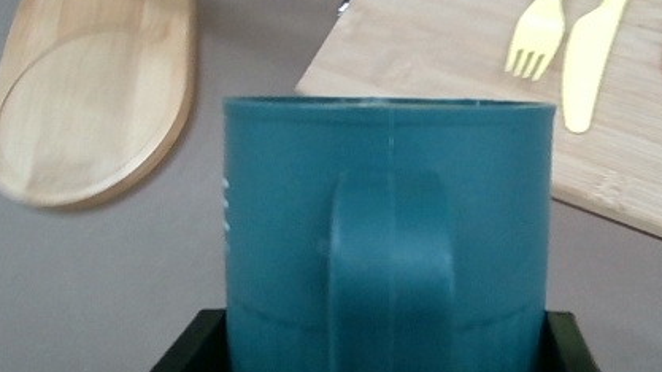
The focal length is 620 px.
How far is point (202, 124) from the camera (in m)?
0.379
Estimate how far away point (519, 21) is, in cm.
35.4
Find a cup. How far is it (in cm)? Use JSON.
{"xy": [389, 220], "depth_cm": 10.0}
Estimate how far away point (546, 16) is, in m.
0.352
